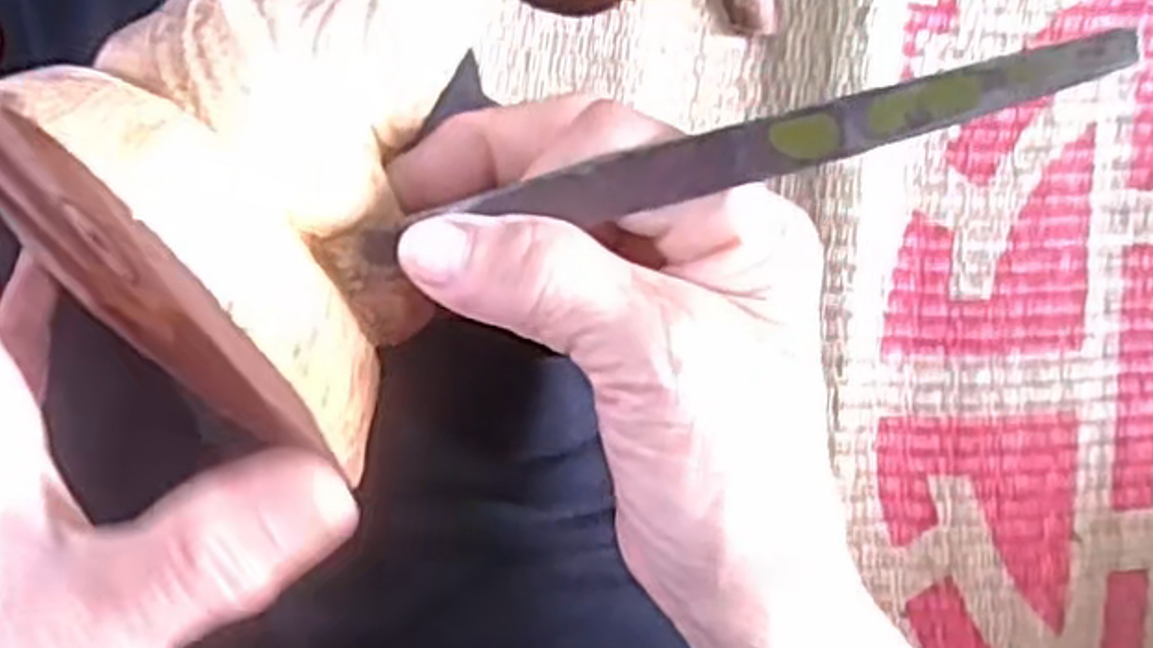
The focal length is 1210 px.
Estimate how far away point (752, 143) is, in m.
0.240
